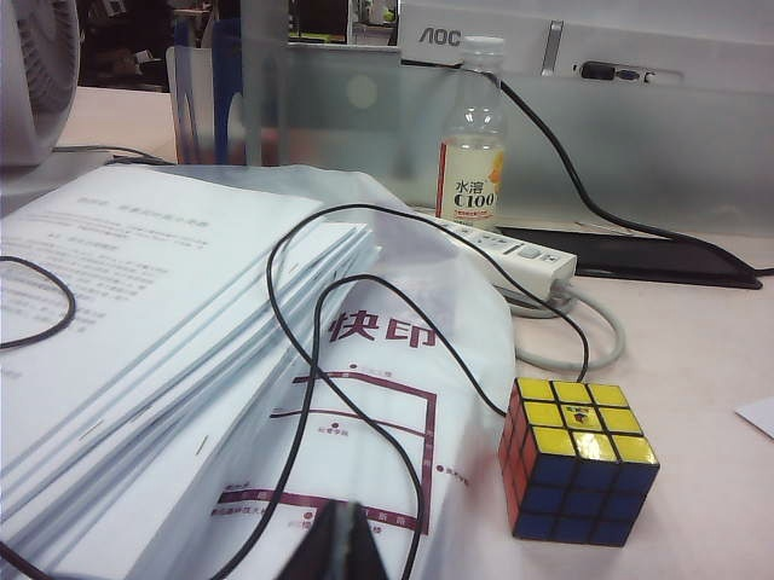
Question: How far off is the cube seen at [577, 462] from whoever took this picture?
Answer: Approx. 249 millimeters.

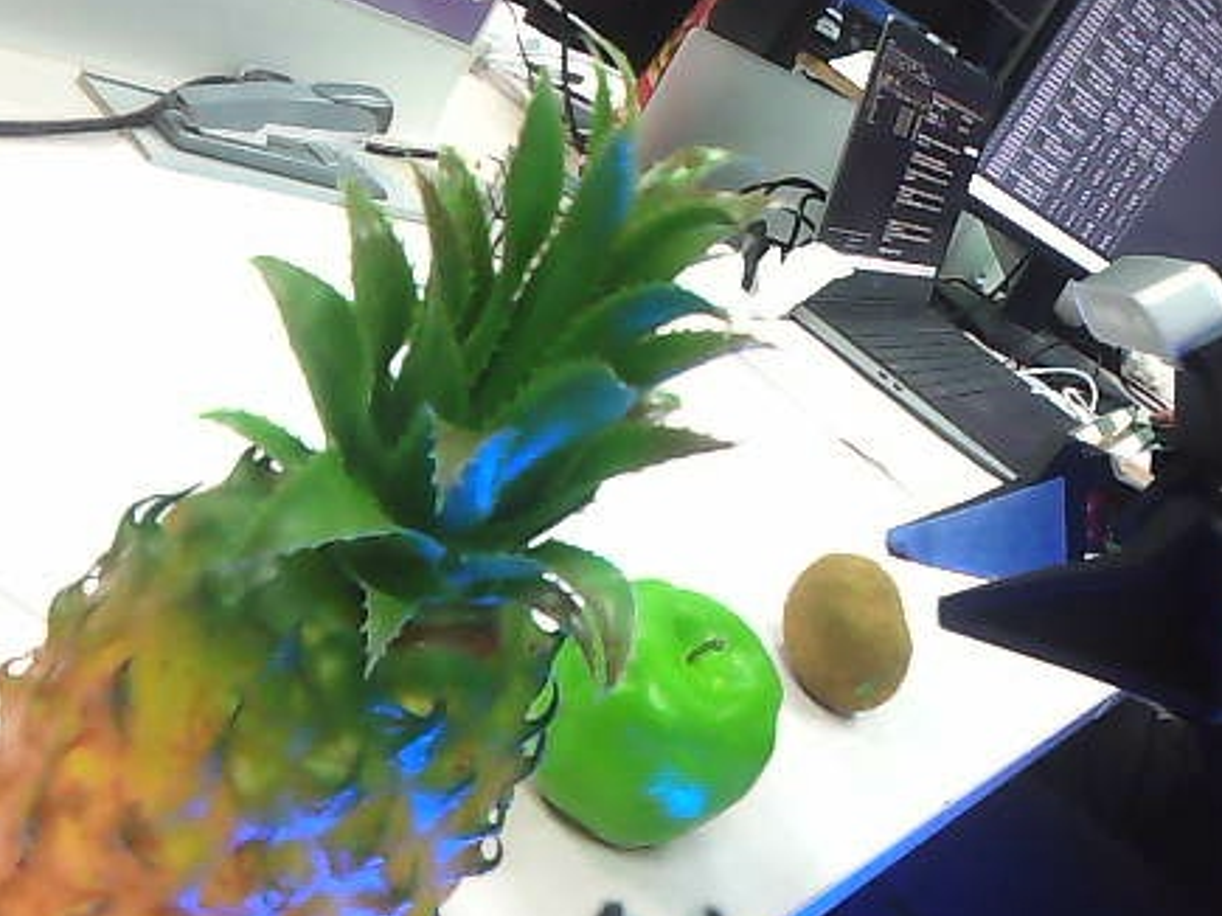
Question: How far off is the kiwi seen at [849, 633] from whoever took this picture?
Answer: Approx. 537 millimeters.

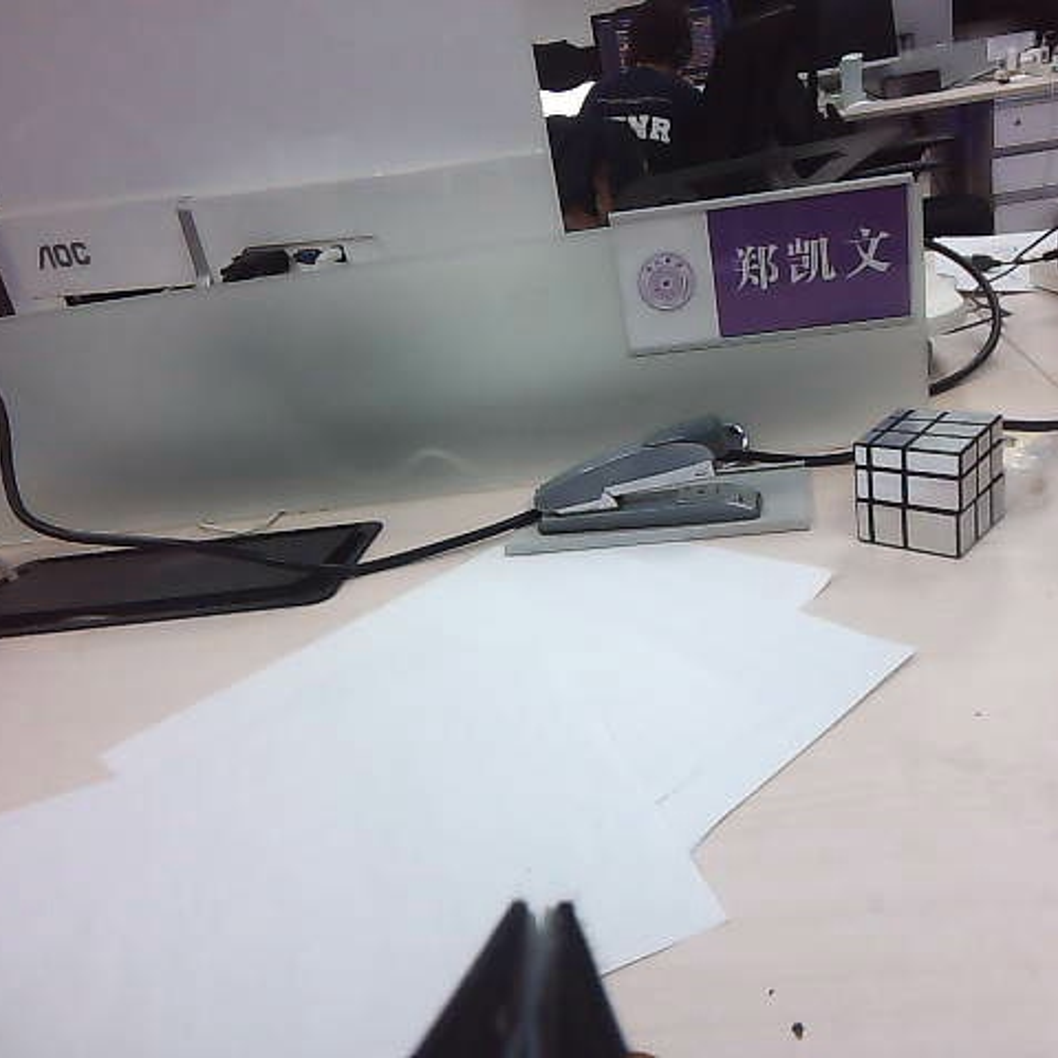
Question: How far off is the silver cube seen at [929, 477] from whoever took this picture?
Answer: Approx. 505 millimeters.

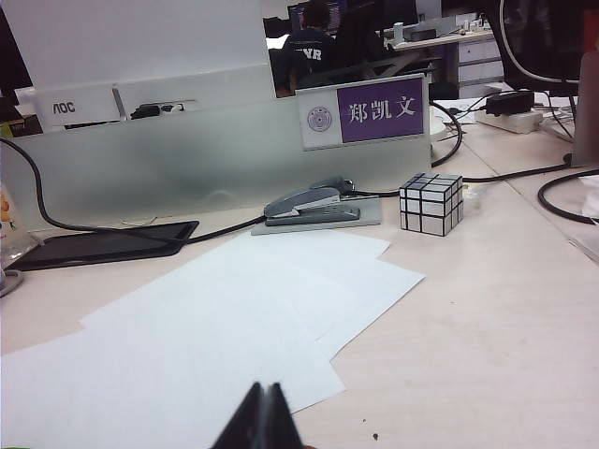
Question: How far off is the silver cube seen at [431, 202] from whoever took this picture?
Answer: Approx. 505 millimeters.

